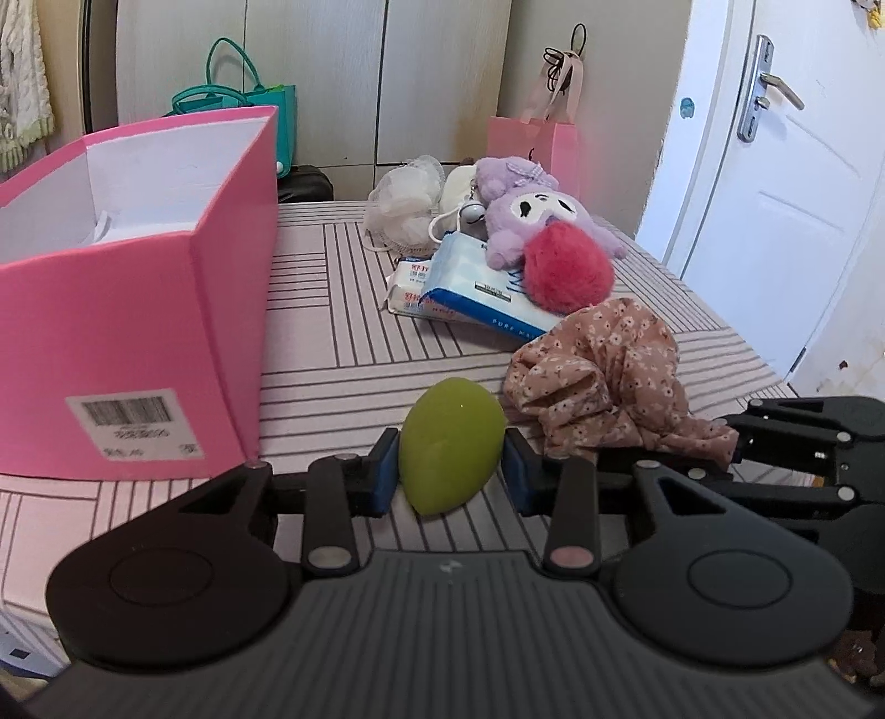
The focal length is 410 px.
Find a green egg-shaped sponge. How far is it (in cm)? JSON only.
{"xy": [450, 442], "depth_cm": 14.1}
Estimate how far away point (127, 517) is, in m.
0.124
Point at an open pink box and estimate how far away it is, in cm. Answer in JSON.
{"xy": [138, 277], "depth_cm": 8.8}
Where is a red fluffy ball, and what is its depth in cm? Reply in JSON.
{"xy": [566, 267], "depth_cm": 21.8}
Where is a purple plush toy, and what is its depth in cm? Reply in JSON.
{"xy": [544, 213], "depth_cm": 26.0}
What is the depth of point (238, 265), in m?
0.150
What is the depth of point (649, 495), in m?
0.079
